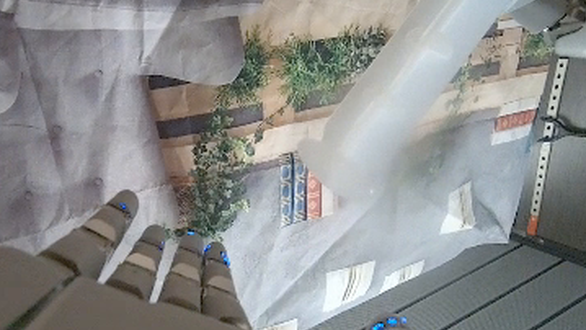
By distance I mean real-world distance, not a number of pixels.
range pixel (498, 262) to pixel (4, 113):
247 cm
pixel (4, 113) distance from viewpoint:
47 cm
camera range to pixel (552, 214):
238 cm
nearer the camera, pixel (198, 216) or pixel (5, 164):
Pixel (5, 164)
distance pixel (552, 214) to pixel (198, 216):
233 cm
